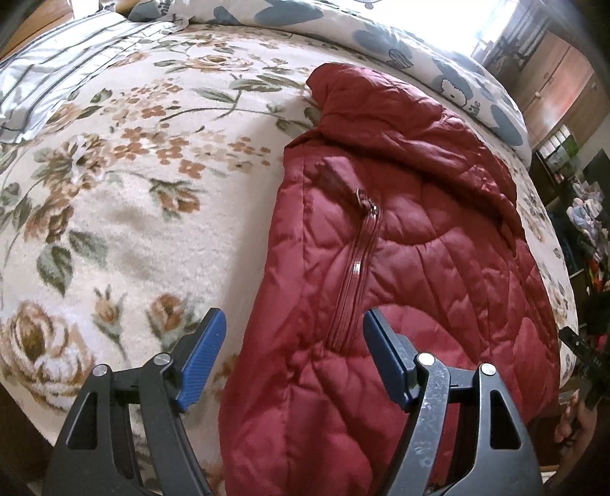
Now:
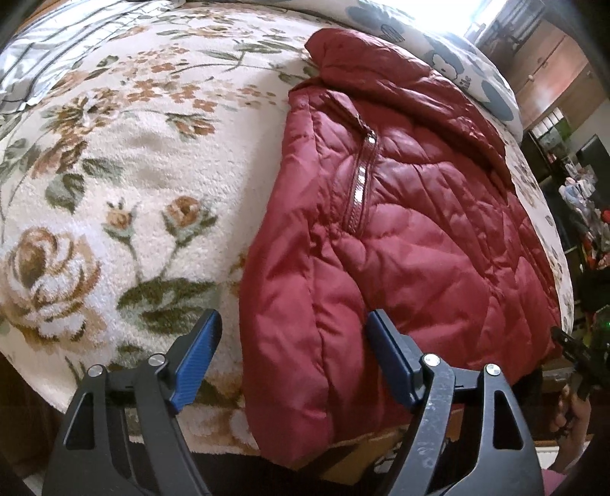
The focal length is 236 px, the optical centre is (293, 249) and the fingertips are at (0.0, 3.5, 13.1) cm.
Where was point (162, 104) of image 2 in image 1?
[147, 166]
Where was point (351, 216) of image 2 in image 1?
[336, 333]
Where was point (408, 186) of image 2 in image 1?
[407, 278]
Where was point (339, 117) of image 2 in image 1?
[336, 192]
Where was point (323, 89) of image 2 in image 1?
[321, 149]
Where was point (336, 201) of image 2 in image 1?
[321, 318]
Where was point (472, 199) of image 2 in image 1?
[478, 273]
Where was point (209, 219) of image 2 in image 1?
[192, 324]
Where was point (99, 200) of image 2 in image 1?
[87, 285]
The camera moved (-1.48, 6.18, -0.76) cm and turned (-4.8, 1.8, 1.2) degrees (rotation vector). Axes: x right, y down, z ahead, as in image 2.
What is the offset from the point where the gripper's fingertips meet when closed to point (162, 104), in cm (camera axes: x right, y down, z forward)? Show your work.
Match in image 1: (147, 166)
Lens distortion: too large to triangulate
Depth by eye: about 19.9 cm
Right of the camera: about -14.8 cm
Down from the camera: about -16.5 cm
Offset = (right, down, depth) - fingertips = (-14.8, -16.5, 19.9) - (0.0, 3.5, 13.1) = (-14.8, -20.0, 6.8) cm
Is that point where the fingertips would close? no
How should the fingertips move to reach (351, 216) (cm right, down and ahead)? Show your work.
Match in image 1: (336, 333)
Lens distortion: small
Without the rotation = (336, 333) rotated by (4.8, -1.8, -1.2) degrees = (329, 310)
Shift in y = 310 - 216 = 94 px
Pixels from centre = 310 - 249 = 61 px
Depth = (focal length * move down - pixels from centre * move ahead) / shift = (236 * 6.18 - 61 * (-0.76)) / 94 = (1458.48 - (-46.36)) / 94 = 1504.84 / 94 = 16.0 cm
Right of the camera: about 4.1 cm
Down from the camera: about -2.4 cm
Offset = (right, down, depth) - fingertips = (4.1, -2.4, 16.0) - (0.0, 3.5, 13.1) = (4.1, -5.9, 2.9) cm
Is that point where the fingertips would close? no
